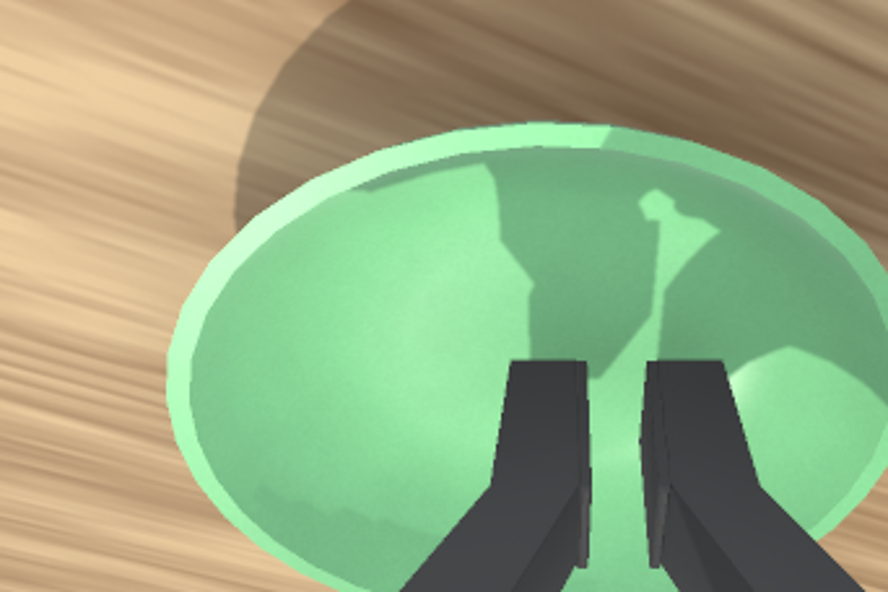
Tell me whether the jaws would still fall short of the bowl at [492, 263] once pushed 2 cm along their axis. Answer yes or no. no
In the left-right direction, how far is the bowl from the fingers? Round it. left by 2 cm
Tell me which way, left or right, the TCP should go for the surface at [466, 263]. left
